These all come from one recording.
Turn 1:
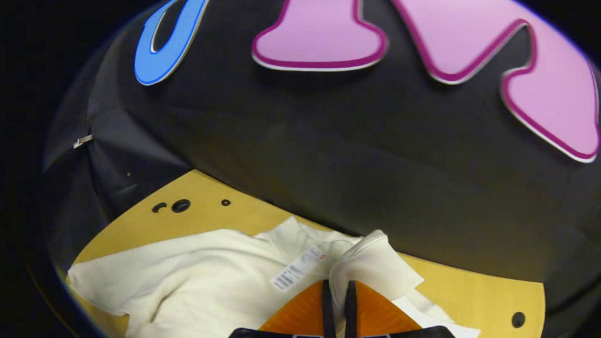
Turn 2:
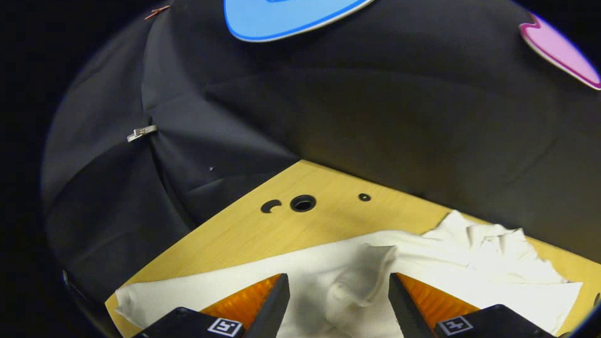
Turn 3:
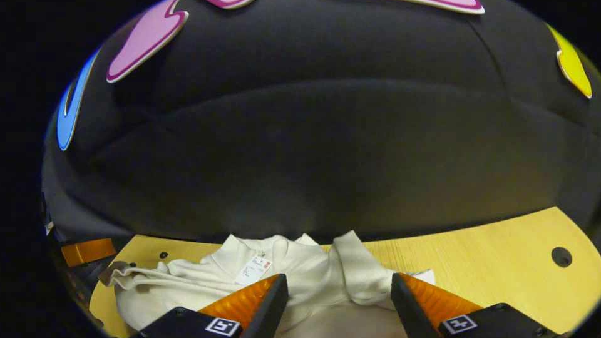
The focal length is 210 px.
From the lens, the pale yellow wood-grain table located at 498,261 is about 142 mm away.
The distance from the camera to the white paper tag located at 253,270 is 250 mm.
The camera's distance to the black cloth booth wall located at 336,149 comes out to 178 mm.
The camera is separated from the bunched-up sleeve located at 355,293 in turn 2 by 174 mm.
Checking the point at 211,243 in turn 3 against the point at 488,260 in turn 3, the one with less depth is the point at 488,260 in turn 3.
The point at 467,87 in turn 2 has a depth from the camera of 140 mm.
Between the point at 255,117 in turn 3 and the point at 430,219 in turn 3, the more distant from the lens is the point at 430,219 in turn 3.
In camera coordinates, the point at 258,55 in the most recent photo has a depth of 130 mm.
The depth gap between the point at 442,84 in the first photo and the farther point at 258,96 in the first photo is 102 mm.
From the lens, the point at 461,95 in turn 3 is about 122 mm away.
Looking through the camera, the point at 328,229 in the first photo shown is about 394 mm away.
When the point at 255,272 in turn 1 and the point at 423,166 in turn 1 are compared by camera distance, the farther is the point at 255,272 in turn 1.
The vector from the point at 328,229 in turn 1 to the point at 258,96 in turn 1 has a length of 314 mm.
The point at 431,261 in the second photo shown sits 210 mm from the camera.
